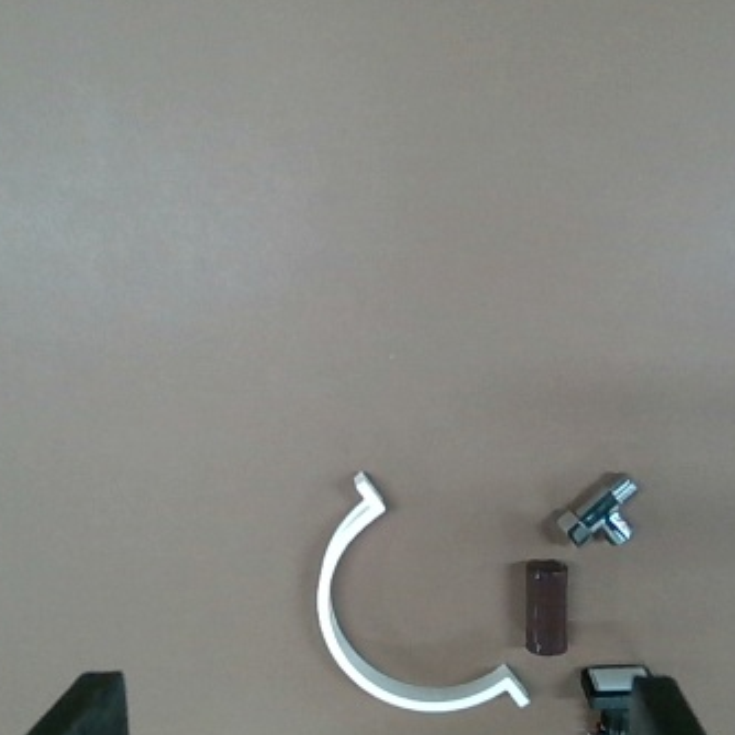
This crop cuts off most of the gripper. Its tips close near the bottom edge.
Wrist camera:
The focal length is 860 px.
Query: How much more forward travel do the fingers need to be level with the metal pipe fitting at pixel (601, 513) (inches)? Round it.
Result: Something like 17 inches.
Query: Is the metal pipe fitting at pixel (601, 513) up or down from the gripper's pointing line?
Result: The gripper should go down.
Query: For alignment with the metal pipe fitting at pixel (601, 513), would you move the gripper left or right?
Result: Right, I think.
